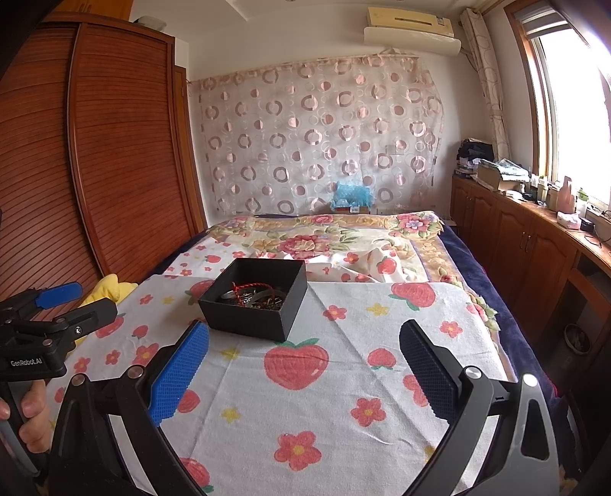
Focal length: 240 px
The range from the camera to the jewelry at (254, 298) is 0.4 metres.
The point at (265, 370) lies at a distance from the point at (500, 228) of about 1.6 metres.
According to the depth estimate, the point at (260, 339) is 0.3 metres from the camera.
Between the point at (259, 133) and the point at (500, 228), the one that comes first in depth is the point at (500, 228).
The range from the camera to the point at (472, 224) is 1.5 metres.
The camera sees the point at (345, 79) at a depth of 1.5 metres.
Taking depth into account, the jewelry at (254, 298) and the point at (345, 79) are 2.0 metres apart.
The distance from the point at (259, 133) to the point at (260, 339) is 2.0 metres.
